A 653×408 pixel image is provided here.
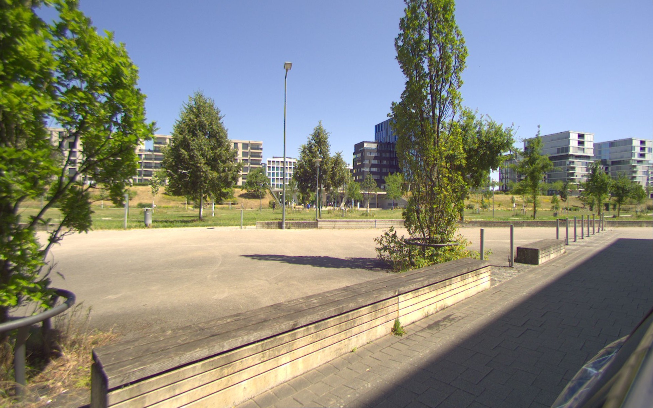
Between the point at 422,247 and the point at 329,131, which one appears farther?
the point at 329,131

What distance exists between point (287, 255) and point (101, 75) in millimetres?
6954

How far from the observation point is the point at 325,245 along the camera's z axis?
36.1 feet

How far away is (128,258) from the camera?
8.70m

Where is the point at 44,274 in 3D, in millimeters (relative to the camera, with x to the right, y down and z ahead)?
(-5726, 1474, 6960)

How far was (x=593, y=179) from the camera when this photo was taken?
136ft

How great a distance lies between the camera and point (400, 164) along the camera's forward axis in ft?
25.2

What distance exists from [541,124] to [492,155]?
12.9 m

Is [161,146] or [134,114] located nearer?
[134,114]

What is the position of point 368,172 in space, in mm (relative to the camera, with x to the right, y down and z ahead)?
(6457, -3648, 47263)

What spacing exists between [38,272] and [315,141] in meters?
22.5

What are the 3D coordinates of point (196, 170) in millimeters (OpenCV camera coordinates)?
(-7589, -1692, 20332)

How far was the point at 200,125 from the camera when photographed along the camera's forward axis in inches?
825

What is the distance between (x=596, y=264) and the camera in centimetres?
810

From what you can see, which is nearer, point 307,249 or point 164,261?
point 164,261

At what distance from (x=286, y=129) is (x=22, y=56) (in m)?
14.1

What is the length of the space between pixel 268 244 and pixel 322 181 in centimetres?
1667

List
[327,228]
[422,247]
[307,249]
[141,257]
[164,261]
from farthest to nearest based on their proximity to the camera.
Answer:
[327,228], [307,249], [141,257], [164,261], [422,247]

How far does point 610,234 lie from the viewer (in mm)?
15916

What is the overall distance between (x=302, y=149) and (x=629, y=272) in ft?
75.4

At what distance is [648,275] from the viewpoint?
6.81 meters

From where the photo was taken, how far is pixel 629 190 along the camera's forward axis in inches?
1823

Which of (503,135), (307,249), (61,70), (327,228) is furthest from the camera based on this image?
(503,135)
